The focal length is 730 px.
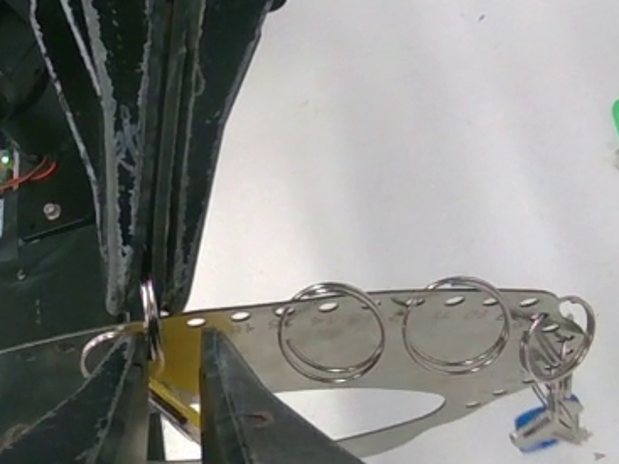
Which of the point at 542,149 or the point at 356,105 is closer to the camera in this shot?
the point at 542,149

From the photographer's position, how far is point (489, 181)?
48.2 centimetres

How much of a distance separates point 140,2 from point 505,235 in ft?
1.223

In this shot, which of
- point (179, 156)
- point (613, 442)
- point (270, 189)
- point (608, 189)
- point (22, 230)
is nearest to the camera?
point (179, 156)

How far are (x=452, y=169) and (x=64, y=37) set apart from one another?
1.200 ft

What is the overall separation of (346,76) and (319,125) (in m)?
0.045

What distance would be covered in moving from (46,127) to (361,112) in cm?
24.8

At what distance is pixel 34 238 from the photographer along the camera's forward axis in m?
0.550

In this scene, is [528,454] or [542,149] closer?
[528,454]

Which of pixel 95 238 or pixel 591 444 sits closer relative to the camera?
pixel 591 444

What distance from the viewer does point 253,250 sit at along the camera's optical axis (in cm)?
50.0

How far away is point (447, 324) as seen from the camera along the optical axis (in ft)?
0.677

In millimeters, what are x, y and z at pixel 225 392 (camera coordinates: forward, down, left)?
(105, 23, 13)

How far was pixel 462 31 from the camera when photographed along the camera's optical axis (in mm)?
546

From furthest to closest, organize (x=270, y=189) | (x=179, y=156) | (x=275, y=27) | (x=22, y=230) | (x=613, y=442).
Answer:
1. (x=275, y=27)
2. (x=22, y=230)
3. (x=270, y=189)
4. (x=613, y=442)
5. (x=179, y=156)

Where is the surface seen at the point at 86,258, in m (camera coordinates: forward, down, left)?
(0.530, 0.020, 0.168)

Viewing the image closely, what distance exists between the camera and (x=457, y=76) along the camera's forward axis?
528 mm

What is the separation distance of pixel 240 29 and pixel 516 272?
354 mm

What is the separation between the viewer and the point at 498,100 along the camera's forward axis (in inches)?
20.08

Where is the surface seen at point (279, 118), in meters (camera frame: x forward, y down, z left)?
(0.550, -0.084, 0.025)

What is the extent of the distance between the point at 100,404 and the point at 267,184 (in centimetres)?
43.0

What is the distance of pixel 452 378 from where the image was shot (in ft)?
0.691

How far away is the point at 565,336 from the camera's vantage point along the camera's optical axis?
0.218 meters
